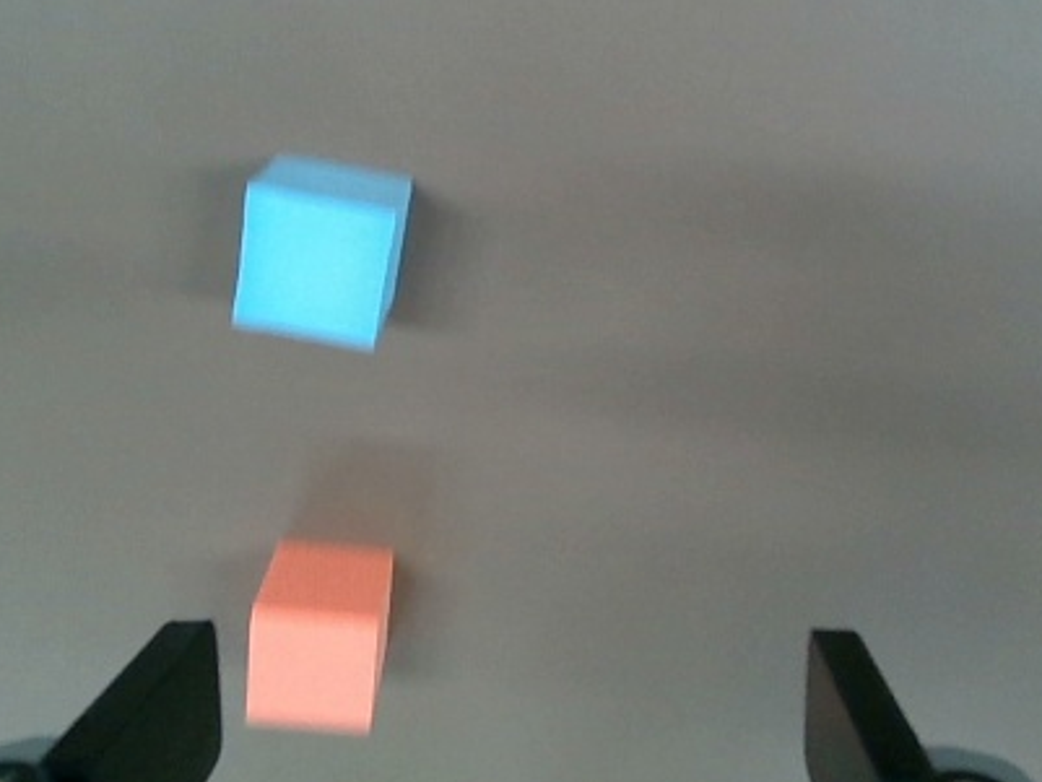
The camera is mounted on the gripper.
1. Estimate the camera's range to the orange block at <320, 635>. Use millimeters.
That's 479 mm.
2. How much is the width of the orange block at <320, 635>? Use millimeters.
The orange block at <320, 635>: about 64 mm.
